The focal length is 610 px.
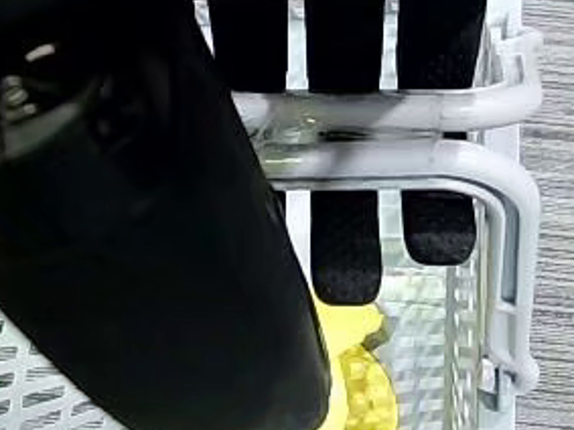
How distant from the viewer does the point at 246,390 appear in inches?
3.80

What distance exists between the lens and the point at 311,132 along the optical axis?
119 millimetres

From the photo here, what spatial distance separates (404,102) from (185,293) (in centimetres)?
6.3

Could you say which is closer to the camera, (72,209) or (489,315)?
(72,209)

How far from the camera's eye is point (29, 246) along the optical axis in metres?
0.063

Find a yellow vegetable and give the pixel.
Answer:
(347, 404)

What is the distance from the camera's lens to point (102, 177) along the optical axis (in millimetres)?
61

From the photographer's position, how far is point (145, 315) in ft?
0.250

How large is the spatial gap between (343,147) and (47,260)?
6.8 centimetres

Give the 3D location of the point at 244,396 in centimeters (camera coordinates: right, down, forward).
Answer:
(-0.7, 2.9, 9.8)

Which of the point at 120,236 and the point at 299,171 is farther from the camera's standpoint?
the point at 299,171

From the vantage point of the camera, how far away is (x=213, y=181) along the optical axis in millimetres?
71

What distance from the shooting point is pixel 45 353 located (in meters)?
0.079

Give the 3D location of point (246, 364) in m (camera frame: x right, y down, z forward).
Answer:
(-0.006, 0.022, 0.092)

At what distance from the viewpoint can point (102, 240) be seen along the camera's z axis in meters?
0.065

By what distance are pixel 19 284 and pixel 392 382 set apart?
43.5cm

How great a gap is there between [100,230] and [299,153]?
0.061 m

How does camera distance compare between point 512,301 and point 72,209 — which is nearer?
point 72,209
